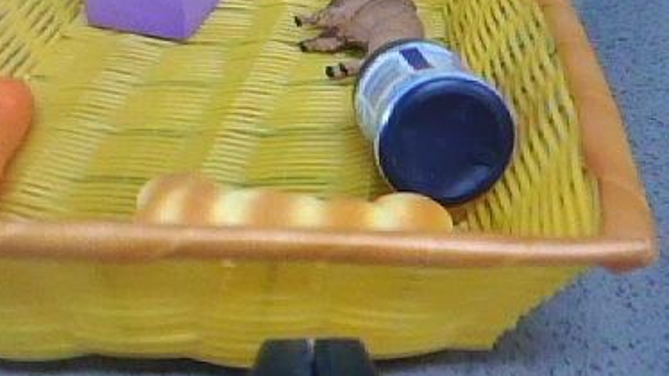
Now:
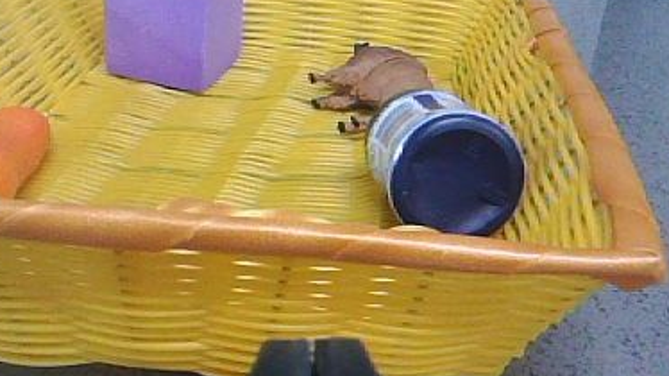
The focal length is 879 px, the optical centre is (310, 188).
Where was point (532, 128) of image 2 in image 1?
[522, 75]
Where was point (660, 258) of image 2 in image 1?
[649, 244]
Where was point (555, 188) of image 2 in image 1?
[545, 149]
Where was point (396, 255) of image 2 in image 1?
[382, 255]
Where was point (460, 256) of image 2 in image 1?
[446, 255]
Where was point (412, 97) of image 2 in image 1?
[398, 52]
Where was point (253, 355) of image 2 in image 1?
[249, 346]
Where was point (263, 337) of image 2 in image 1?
[258, 330]
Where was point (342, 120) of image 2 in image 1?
[330, 65]
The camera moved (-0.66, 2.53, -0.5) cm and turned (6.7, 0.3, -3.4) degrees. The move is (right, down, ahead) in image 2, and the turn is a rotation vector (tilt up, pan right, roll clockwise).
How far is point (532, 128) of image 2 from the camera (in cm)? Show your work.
Match in image 1: (522, 75)
Lens distortion: small
Without the rotation = (522, 75) rotated by (-6.7, -0.3, 3.4) degrees = (519, 191)
Parallax in y = 191 - 128 = 63 px
Pixels from centre = 191 - 188 = 3 px
Depth = (focal length × move down - pixels from centre × move ahead) / parallax = (879 × 2.53 - 3 × (-0.5)) / 63 = (2223.87 - (-1.5)) / 63 = 2225.37 / 63 = 35.3 cm
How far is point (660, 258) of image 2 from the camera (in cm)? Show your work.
Match in image 1: (649, 244)
Lens distortion: small
Without the rotation = (649, 244) rotated by (-6.7, -0.3, 3.4) degrees = (642, 368)
Parallax in y = 368 - 258 = 110 px
Pixels from centre = 368 - 188 = 180 px
Depth = (focal length × move down - pixels from centre × move ahead) / parallax = (879 × 2.53 - 180 × (-0.5)) / 110 = (2223.87 - (-90)) / 110 = 2313.87 / 110 = 21.0 cm
